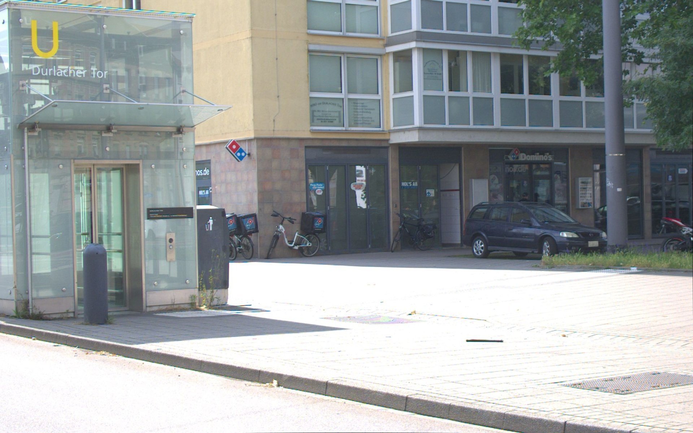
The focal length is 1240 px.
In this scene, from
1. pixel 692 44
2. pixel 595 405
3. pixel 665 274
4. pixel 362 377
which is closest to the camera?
pixel 595 405

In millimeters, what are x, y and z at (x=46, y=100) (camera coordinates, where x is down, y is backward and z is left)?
(-1502, -16682, 4019)

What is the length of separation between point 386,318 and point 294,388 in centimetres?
683

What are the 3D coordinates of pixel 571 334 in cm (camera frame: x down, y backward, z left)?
(144, -1461, -269)

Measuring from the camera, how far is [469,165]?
37.8m

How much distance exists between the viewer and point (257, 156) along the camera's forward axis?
3386 cm

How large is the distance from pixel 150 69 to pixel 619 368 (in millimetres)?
8849

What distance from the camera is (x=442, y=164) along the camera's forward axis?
37.0 m

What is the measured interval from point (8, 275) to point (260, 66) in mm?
17381

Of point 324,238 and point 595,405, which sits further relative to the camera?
point 324,238

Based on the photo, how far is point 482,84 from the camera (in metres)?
36.2

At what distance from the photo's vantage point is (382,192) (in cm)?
3623

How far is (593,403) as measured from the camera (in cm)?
940

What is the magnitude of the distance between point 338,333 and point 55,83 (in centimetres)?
536

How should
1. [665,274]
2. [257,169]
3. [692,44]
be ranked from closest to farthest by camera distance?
[665,274] < [692,44] < [257,169]

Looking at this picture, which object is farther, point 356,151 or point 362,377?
point 356,151

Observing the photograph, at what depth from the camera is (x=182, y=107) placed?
58.8ft

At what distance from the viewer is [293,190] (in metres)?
34.1

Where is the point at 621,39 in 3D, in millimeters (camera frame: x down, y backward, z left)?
(-3540, -25510, -5716)

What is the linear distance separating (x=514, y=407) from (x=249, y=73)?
1013 inches

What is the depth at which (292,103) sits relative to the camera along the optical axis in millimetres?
33980

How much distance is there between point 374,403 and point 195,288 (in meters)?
8.90

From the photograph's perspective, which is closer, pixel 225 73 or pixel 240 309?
pixel 240 309
